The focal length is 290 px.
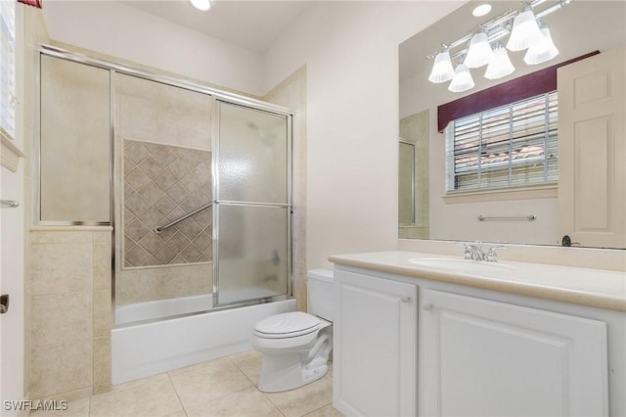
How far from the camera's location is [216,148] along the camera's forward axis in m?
2.28

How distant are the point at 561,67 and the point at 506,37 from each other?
0.30 metres

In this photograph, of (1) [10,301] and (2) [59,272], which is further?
(2) [59,272]

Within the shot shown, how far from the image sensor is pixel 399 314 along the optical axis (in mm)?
1132

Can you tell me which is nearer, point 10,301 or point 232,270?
point 10,301

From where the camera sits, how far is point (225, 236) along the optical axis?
90.8 inches

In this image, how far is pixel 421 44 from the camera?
1.66m

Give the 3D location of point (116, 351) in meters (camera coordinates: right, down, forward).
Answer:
(-1.20, 0.88, 1.79)

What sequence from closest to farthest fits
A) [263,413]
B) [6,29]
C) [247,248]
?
[6,29] → [263,413] → [247,248]

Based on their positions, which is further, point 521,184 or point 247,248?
point 247,248

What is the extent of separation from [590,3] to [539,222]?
2.81 feet

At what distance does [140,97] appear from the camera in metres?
2.56

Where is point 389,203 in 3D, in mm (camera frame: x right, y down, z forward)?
(476, -33, 1804)

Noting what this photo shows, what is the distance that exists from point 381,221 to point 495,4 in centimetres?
123

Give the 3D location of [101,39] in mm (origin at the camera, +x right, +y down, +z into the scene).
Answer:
(-1772, -1412, 2434)

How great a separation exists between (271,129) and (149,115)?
1106 mm

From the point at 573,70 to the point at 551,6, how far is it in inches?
12.2

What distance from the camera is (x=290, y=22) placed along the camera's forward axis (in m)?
2.77

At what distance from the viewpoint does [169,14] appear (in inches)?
104

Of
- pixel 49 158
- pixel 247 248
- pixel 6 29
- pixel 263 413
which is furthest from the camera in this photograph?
pixel 247 248

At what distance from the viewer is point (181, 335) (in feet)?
6.63

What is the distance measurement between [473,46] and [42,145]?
2.50 metres

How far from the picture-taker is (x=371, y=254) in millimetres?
1518
